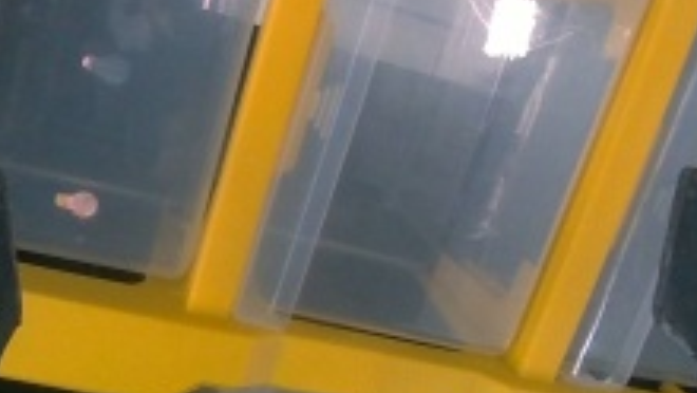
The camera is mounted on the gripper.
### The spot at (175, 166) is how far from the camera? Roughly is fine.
167 mm, roughly.

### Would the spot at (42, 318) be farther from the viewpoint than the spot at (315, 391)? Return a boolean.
false

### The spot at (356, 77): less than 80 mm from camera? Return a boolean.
false

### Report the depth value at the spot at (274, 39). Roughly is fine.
Close to 158 mm.

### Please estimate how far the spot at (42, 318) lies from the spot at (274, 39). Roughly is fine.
They're about 86 mm apart.

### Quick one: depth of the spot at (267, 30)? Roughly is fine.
Depth: 158 mm.

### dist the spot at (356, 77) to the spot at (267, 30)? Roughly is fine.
~24 mm

